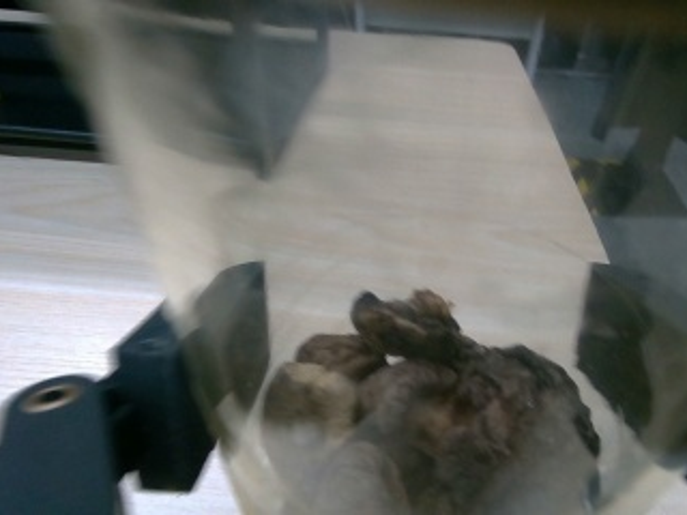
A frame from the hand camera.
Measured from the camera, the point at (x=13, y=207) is 251mm away.
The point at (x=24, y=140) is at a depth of 288mm.
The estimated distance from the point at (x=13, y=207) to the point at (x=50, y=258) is 55mm.
